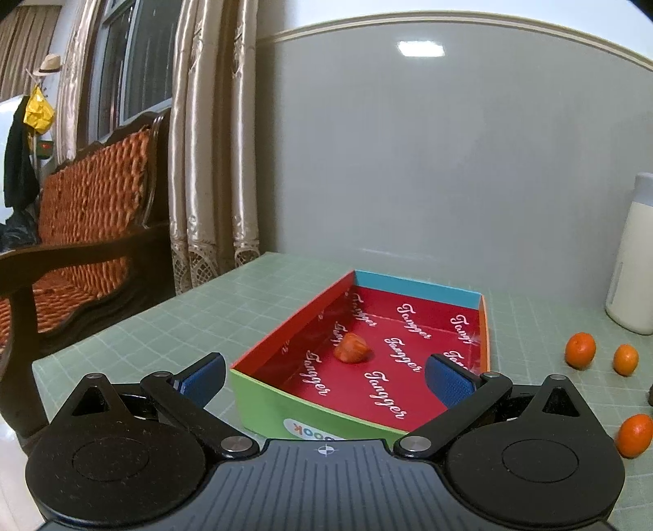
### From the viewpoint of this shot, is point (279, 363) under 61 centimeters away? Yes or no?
yes

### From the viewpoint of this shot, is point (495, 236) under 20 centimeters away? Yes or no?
no

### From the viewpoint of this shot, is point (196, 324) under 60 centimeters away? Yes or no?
yes

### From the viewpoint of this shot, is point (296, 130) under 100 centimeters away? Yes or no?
yes

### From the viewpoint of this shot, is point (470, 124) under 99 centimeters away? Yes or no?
yes

